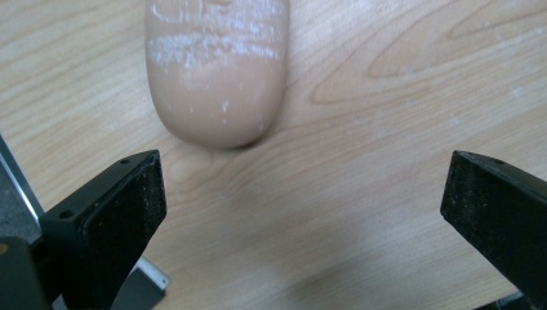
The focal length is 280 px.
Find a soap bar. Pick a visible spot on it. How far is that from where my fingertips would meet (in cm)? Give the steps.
Where the fingertips would meet: at (297, 173), depth ≈ 11.4 cm
Soap bar: at (217, 71), depth ≈ 10.3 cm
Ahead = object depth − fingertip depth = 10.3 − 11.4 = -1.1 cm
Right of the fingertips ≈ -3.0 cm
Down from the fingertips ≈ -3.8 cm
Straight-line distance = √(ahead² + right² + down²) = √((-1.1)² + (-3.0)² + (-3.8)²) = 5.0 cm
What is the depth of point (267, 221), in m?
0.137
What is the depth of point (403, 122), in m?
0.128
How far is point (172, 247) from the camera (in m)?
0.141
